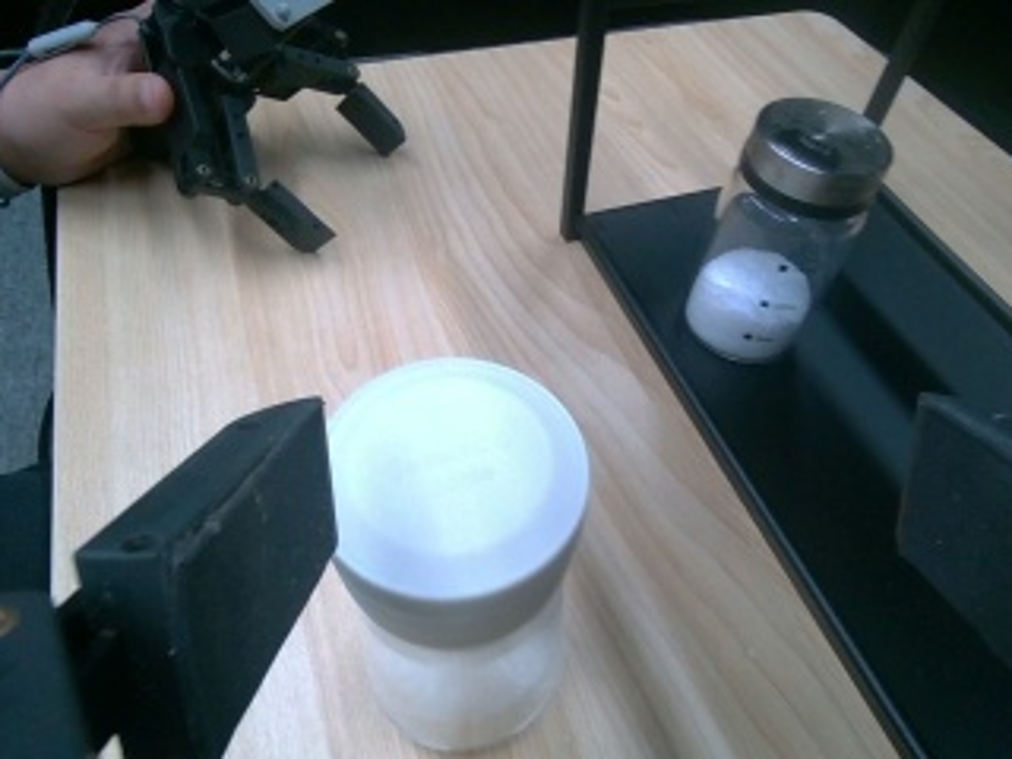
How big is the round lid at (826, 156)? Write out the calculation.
Physical span ≈ 5.1 cm
Opposite edges: (751, 134), (885, 173)
Apparent span = √((885 − 751)² + (173 − 134)²) = 140 px
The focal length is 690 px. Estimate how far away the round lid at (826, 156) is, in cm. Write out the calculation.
Depth = focal length × physical span / apparent span = 690 × 5.1 / 140 = 25.1 cm
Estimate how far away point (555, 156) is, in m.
0.440
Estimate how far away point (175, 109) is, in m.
0.320
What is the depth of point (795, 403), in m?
0.317
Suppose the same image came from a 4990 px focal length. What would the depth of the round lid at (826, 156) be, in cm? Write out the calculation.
Depth = focal length × physical span / apparent span = 4990 × 5.1 / 140 = 181.8 cm
